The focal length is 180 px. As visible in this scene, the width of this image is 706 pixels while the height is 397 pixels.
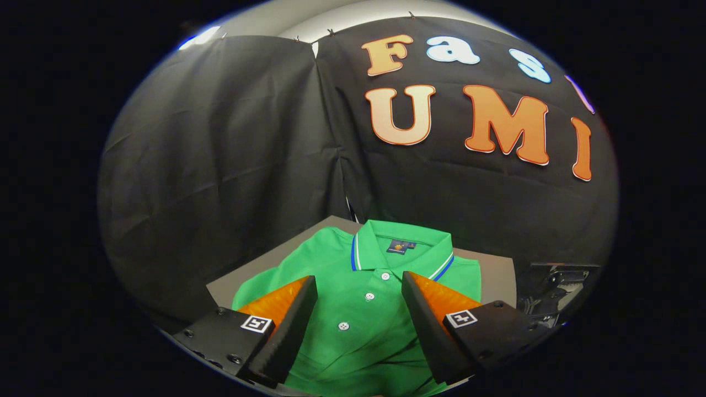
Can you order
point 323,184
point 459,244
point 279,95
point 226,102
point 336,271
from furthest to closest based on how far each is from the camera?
point 323,184 → point 459,244 → point 279,95 → point 226,102 → point 336,271

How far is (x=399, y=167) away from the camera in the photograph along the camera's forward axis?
85.8cm

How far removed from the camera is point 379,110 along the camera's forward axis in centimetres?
77.1

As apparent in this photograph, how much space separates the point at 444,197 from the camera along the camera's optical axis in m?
0.767

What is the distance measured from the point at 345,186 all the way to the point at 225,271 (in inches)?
33.94

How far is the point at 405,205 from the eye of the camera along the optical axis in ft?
3.089

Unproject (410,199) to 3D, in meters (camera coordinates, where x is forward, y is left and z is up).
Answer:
(0.900, -0.270, 0.040)

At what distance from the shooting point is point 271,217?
2.558 feet

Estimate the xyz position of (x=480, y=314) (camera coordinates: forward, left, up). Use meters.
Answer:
(0.061, -0.064, -0.065)

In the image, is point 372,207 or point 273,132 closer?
point 273,132

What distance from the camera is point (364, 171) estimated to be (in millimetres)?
1031

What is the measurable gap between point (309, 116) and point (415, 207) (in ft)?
2.547

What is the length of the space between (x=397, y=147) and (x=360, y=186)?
0.374 metres

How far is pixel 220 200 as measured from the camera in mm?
577

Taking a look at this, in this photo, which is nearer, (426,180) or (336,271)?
(336,271)

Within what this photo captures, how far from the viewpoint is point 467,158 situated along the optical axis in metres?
0.617

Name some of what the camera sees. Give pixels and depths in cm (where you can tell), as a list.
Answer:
- green polo shirt [358, 315]: 14.3 cm
- grey table [496, 281]

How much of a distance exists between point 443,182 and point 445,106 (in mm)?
384
